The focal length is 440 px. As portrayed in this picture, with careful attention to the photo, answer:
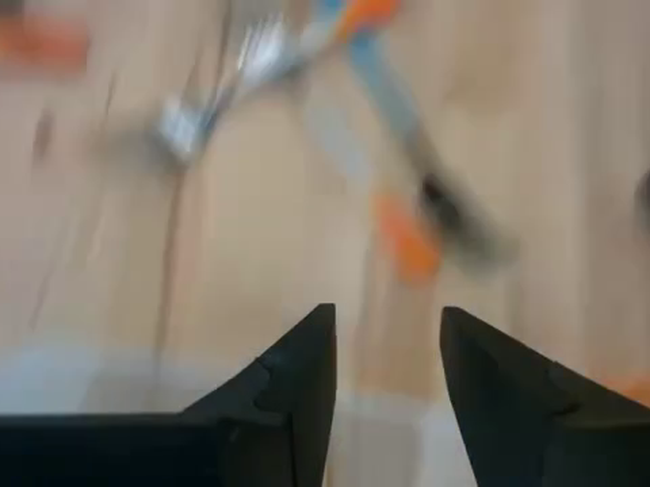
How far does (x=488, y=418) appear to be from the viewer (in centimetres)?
7.7

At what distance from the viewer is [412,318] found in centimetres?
23.7

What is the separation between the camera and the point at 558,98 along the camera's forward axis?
0.27 meters

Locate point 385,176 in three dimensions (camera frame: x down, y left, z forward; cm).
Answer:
(-3.8, -3.5, 24.9)

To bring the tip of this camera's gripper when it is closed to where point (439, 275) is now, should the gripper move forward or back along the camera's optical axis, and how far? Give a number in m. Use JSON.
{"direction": "forward", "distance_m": 0.134}

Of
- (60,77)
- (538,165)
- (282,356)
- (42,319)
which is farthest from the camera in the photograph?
(538,165)

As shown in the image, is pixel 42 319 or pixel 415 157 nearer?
pixel 42 319

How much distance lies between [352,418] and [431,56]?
0.709 ft

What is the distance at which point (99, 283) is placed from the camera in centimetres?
22.4

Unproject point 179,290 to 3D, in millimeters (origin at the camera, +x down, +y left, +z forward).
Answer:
(24, 74, 227)

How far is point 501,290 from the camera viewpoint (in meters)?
0.24

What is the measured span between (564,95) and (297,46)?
0.17 metres

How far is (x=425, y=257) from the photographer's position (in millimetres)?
244

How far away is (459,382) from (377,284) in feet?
0.49

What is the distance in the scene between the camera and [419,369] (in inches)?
9.16

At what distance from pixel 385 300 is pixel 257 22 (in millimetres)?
176

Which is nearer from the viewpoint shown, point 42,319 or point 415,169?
point 42,319

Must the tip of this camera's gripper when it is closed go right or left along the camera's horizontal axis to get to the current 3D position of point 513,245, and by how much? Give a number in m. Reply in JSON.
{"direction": "right", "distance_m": 0.094}

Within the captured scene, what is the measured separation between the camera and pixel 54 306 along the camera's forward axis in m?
0.22

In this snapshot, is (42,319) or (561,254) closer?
(42,319)

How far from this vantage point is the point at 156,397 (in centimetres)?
21.7

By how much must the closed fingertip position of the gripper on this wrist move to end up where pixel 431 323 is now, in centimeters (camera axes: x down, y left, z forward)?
(2.4, -4.2, 12.9)

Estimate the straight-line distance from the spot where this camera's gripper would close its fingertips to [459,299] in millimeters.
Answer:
146

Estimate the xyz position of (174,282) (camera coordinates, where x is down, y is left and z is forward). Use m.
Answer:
(0.020, 0.076, 0.228)

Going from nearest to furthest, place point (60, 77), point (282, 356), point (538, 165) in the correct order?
point (282, 356)
point (60, 77)
point (538, 165)

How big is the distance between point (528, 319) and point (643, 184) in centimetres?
12.1

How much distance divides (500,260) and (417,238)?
0.05 metres
